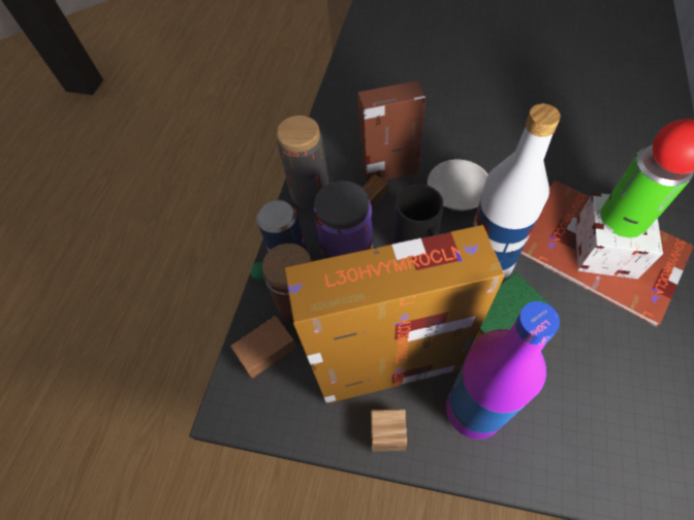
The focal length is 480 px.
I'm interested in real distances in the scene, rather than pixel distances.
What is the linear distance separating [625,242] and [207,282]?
1.26 metres

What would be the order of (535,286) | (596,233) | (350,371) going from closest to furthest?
(350,371) < (596,233) < (535,286)

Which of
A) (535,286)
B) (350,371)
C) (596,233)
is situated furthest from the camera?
(535,286)

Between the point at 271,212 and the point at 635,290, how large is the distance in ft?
1.76

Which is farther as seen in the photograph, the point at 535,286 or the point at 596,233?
the point at 535,286

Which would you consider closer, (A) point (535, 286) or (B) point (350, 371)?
(B) point (350, 371)

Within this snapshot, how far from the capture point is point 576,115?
87.8 centimetres

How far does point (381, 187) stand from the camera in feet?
2.58

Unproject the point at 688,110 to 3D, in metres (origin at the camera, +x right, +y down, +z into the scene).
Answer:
(0.643, -0.281, 0.867)

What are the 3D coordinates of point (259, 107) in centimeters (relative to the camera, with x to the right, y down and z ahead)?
(-34.8, -61.4, 197.1)

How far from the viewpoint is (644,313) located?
66.6 centimetres

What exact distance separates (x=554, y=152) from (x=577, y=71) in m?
0.23

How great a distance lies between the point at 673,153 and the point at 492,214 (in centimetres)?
20.6

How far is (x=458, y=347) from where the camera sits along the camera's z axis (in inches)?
22.06

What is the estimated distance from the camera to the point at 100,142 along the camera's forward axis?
1.92 metres

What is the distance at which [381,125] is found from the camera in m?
0.71

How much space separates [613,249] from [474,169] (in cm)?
26.0

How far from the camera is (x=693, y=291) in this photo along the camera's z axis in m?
0.69

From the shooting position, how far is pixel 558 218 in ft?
2.48

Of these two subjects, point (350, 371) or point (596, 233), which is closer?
point (350, 371)

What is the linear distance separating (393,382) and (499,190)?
0.913 ft

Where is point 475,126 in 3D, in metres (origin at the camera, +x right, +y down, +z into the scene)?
(0.239, -0.247, 0.878)

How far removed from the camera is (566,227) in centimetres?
74.6
